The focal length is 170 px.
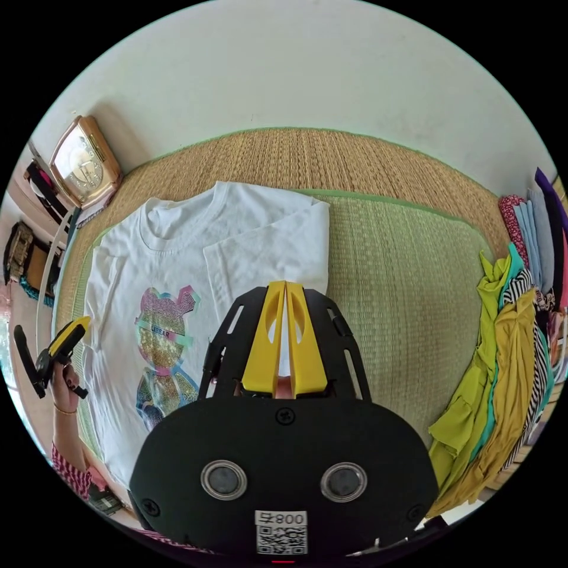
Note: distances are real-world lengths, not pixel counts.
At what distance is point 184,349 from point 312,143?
0.515 metres

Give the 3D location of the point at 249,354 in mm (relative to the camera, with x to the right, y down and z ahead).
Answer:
(-16, 30, 70)

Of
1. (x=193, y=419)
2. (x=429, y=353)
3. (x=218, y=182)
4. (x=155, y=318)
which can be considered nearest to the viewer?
(x=193, y=419)

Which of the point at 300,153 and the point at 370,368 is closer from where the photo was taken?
the point at 370,368

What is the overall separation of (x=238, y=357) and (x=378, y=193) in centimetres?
36.6

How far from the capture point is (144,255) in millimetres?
260

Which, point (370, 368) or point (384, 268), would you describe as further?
point (384, 268)

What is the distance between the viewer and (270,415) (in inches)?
1.75

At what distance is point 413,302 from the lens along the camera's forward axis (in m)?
0.214

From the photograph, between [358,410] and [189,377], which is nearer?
[358,410]

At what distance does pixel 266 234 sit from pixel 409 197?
1.060 feet

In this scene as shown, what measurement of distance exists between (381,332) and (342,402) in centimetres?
19.7

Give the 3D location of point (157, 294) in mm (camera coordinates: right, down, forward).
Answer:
(-225, 13, 238)

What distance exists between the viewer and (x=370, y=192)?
27.5 cm

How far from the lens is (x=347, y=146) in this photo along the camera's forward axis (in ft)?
1.039

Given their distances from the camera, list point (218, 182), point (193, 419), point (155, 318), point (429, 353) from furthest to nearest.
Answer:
point (218, 182) > point (155, 318) > point (429, 353) > point (193, 419)

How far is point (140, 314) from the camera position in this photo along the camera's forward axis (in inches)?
9.06

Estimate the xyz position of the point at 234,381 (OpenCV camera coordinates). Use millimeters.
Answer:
(-21, 38, 59)

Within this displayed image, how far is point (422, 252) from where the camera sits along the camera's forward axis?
0.768ft

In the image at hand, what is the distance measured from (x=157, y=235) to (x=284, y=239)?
0.878 feet

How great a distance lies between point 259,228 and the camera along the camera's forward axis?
250mm

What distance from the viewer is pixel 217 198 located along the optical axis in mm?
270

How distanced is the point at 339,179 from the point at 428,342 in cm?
33.6
